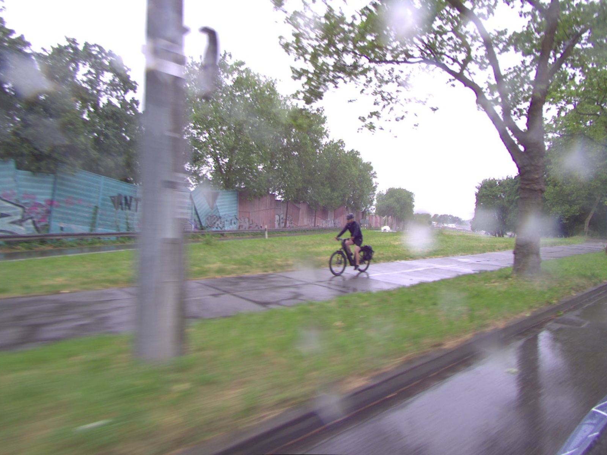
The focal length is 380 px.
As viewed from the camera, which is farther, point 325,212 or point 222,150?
point 325,212

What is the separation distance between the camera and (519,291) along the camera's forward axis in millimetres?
7462

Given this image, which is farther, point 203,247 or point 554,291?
point 203,247

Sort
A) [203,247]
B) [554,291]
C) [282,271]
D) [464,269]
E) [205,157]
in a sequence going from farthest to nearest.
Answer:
[205,157] > [203,247] > [464,269] > [282,271] > [554,291]

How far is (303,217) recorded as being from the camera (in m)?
58.6

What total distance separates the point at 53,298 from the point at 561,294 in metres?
9.80

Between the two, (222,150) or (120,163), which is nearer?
(120,163)

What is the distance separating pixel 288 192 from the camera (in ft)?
179

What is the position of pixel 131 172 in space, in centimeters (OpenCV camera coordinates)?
(-1820, -561, 3969)

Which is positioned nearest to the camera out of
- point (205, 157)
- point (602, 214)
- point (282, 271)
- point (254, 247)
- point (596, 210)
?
point (282, 271)

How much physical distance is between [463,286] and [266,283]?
4694mm

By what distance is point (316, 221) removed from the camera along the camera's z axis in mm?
64262

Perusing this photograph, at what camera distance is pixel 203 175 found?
143 ft

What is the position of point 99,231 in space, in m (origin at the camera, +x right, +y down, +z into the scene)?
(-13.74, 0.22, 25.37)

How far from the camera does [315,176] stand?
2279 inches

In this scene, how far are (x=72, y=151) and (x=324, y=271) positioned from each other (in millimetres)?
22345

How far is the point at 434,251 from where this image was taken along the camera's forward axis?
65.8ft

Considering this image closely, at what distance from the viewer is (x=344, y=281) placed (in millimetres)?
10015

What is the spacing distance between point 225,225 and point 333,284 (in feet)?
102

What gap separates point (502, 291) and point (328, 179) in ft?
192

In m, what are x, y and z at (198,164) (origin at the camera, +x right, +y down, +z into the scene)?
(-9.82, -5.66, 35.07)

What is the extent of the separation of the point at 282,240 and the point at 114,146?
16.3 metres

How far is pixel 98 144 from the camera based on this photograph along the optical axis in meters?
28.1
